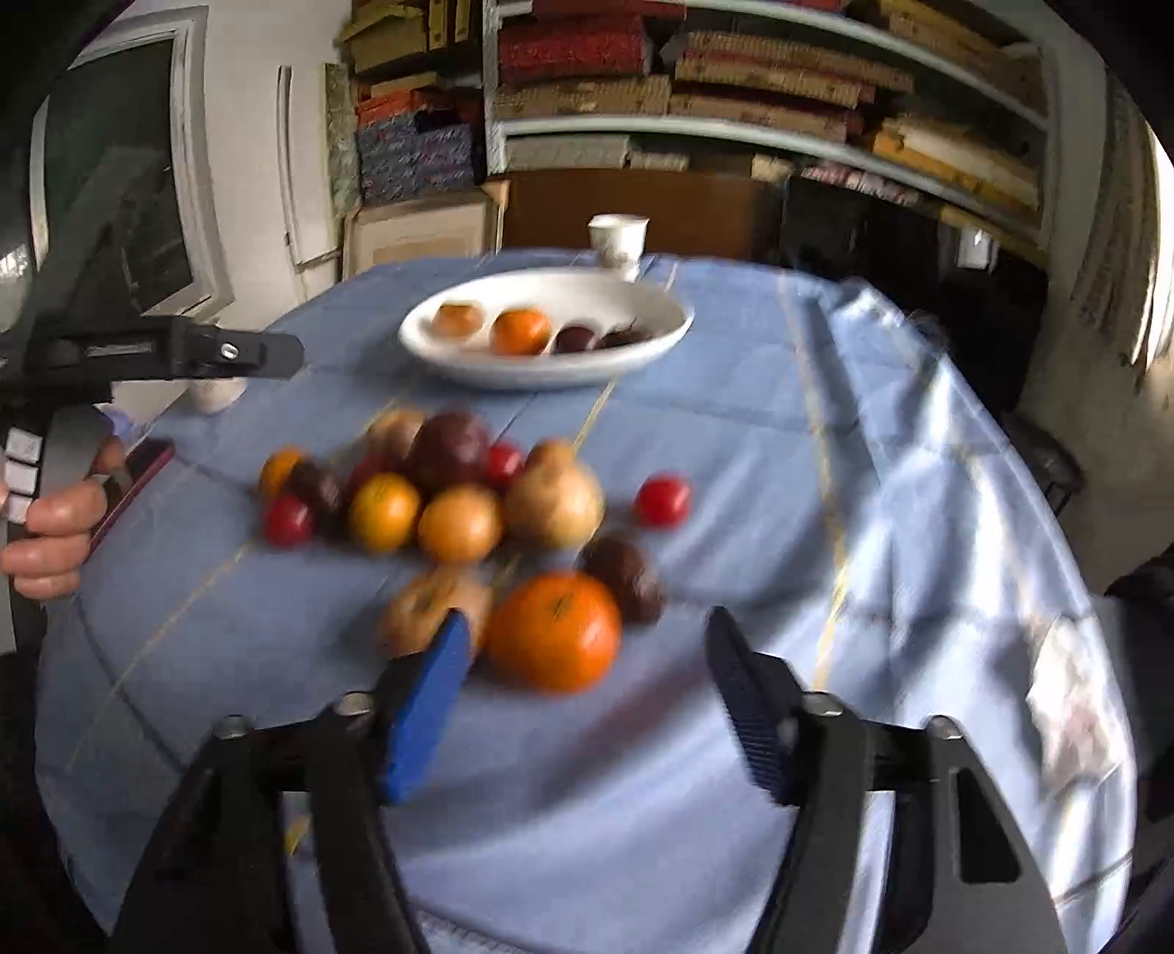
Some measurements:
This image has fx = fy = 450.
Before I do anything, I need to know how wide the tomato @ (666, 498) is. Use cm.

2.8

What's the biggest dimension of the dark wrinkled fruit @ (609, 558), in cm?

4.1

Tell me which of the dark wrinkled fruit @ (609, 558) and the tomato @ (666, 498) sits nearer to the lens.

dark wrinkled fruit

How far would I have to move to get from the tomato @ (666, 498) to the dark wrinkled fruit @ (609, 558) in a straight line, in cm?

6.0

